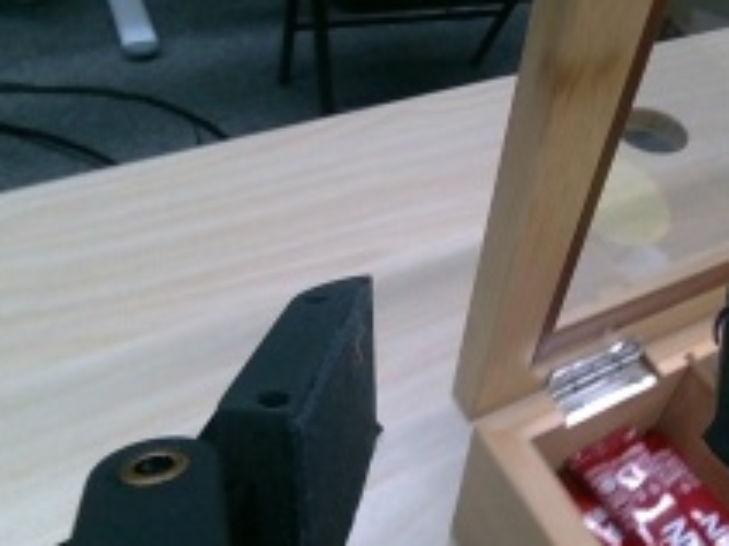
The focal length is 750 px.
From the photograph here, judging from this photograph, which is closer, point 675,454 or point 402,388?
point 675,454

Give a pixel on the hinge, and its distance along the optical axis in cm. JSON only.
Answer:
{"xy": [602, 374], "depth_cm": 23.4}

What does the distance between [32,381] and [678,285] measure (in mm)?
254

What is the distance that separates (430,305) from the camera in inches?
13.94

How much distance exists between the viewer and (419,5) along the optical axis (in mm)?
1116

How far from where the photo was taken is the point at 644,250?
21.8 cm

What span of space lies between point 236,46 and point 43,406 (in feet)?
4.904

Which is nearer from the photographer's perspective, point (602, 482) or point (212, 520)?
point (212, 520)

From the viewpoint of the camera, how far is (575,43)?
14.0 centimetres

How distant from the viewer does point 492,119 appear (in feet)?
1.517

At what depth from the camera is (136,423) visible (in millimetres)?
310

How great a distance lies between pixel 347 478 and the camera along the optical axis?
91 mm

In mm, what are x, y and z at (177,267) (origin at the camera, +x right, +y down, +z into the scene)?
(-85, -2, 369)

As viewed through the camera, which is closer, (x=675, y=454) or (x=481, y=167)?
(x=675, y=454)

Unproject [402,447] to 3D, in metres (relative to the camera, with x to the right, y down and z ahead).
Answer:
(0.016, 0.070, 0.301)

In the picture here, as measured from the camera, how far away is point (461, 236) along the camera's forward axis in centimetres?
38.7

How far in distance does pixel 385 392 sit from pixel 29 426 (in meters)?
0.137

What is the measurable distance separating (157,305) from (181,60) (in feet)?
4.603
